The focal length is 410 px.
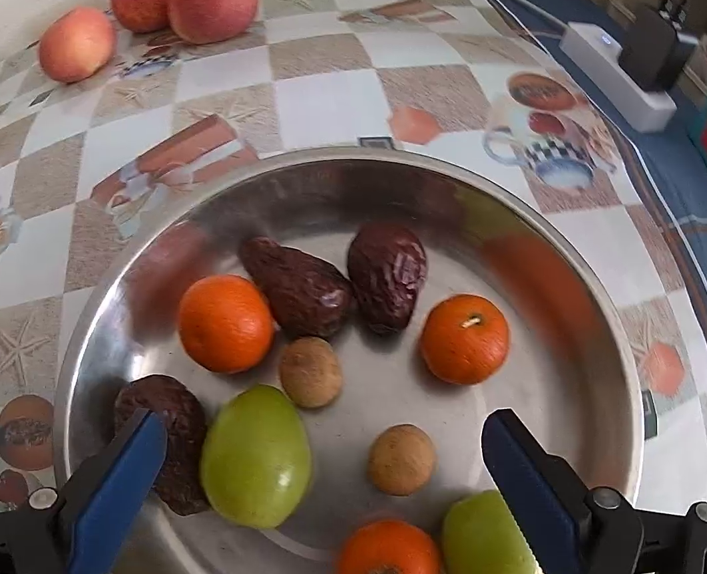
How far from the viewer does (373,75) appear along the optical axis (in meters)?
0.247

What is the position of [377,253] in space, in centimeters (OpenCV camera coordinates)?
(1.0, -1.3, 16.4)

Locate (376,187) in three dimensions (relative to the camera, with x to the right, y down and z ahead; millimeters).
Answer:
(11, -47, 190)

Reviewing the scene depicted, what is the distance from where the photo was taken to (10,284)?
0.617 feet

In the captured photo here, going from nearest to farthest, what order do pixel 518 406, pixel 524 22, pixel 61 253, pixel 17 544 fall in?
pixel 17 544, pixel 518 406, pixel 61 253, pixel 524 22

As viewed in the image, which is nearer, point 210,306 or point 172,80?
point 210,306

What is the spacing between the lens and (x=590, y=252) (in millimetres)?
204

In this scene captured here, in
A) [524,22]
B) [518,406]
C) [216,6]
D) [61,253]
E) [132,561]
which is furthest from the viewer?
[524,22]

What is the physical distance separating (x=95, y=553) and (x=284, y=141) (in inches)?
8.59

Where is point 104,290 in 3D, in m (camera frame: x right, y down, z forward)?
(-0.106, 0.001, 0.151)

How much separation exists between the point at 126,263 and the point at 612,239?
10.19 inches

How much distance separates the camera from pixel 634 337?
0.182 metres

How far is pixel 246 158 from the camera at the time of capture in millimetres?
220

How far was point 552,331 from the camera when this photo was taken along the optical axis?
17.2 cm

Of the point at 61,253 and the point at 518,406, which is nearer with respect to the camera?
the point at 518,406

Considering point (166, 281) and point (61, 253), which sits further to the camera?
point (61, 253)

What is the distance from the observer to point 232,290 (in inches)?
5.97

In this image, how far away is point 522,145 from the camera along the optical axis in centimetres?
23.0

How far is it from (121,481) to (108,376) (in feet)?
0.303

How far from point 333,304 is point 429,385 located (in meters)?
0.056

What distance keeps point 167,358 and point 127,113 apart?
18.6 cm

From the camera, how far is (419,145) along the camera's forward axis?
0.228m

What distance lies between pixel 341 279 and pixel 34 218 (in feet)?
0.700
